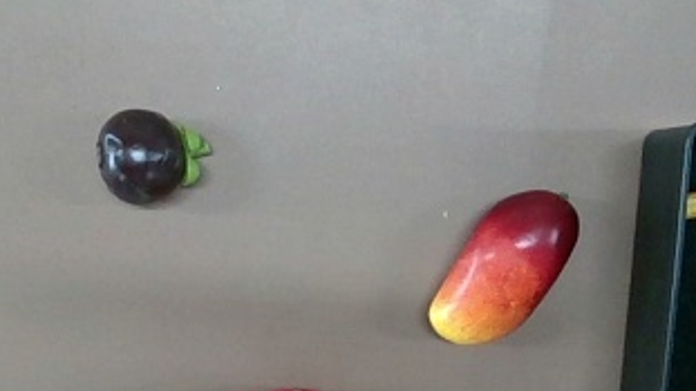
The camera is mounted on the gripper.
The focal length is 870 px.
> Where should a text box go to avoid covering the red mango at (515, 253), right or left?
Left
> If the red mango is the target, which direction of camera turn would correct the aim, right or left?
Right
